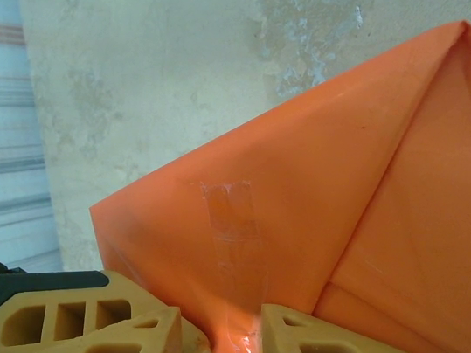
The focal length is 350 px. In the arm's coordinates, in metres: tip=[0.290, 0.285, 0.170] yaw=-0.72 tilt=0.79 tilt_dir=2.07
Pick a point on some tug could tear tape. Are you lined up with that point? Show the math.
Tug could tear tape: pixel (232, 218)
Spot straight below the gripper: (236, 313)
Error right in the image ≈ 0.000 m
Error up in the image ≈ 0.028 m
Image right, in the arm's axes = (cos(yaw), sin(yaw)) = (cos(-0.72), sin(-0.72)) = (0.752, -0.659)
Image up, in the arm's axes = (-sin(yaw), cos(yaw)) = (0.659, 0.752)
Move = error right × image right + error up × image up = 0.000 × (0.752, -0.659) + 0.028 × (0.659, 0.752) = (0.018, 0.021) m
Goal = tip + move = (0.290, 0.285) + (0.018, 0.021) = (0.308, 0.306) m
Length of the move = √(0.018² + 0.021²) = 0.028 m
Lined up (within 0.02 m)? 0.028 ≥ 0.02, so no
